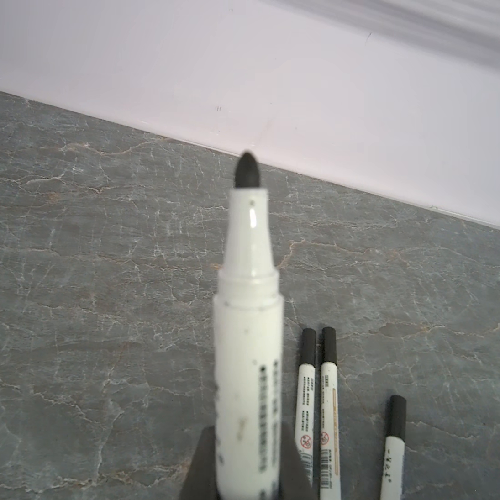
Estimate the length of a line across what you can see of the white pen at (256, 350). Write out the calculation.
Real size ~ 1.2 cm
Edge pixels: (215, 350), (281, 350)
Apparent size = 281 - 215 = 66 px
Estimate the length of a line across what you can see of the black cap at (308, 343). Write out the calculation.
Real size ~ 3.1 cm
Edge pixels: (307, 363), (309, 328)
Apparent size = sqrt((309 - 307)**2 + (363 - 328)**2) = 35 px
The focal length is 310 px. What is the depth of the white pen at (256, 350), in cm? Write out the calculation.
Distance from the camera = focal length * real size / apparent size = 310 * 1.2 / 66 = 5.6 cm
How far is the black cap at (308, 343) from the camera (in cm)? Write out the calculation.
Distance from the camera = focal length * real size / apparent size = 310 * 3.1 / 35 = 27.5 cm
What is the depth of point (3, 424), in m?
0.210
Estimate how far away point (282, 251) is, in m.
0.355
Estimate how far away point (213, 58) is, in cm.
38.7
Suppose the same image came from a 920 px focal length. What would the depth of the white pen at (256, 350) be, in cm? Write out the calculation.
Distance from the camera = focal length * real size / apparent size = 920 * 1.2 / 66 = 16.7 cm
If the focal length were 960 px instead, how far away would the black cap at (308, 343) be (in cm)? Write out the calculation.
Distance from the camera = focal length * real size / apparent size = 960 * 3.1 / 35 = 85.0 cm
